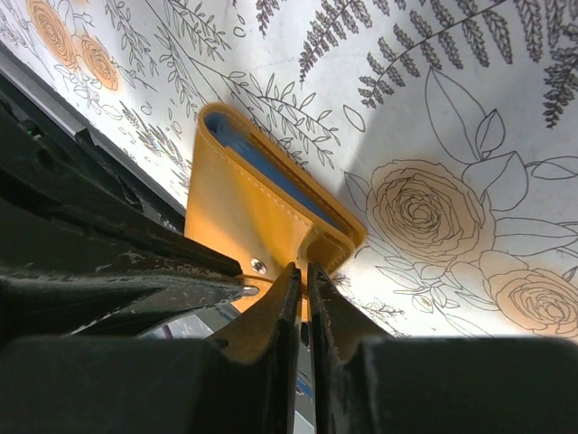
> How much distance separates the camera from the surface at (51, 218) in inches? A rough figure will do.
4
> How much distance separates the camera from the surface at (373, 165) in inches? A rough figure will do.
5
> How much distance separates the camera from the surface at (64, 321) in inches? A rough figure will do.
5
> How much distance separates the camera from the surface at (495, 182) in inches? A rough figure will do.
4
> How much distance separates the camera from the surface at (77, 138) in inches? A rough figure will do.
11
